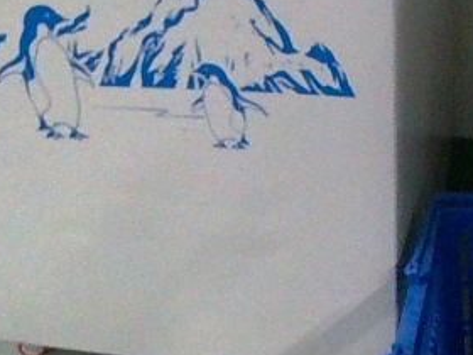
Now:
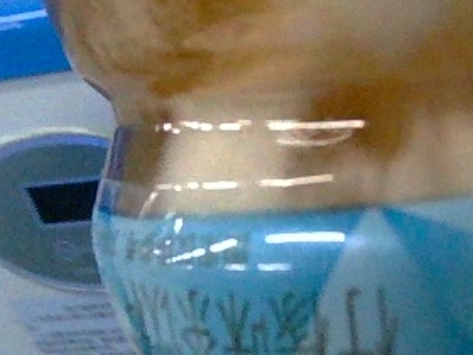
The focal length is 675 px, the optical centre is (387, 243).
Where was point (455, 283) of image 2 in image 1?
out of view
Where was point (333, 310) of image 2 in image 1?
out of view
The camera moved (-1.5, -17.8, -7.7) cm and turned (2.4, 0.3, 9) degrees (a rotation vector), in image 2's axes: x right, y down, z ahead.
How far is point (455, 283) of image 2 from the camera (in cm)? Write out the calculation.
Match in image 1: out of view, so can't triangulate
Estimated depth ~ 5.5 cm
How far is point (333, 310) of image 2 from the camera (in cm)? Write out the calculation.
Match in image 1: out of view, so can't triangulate
Estimated depth ~ 5.6 cm
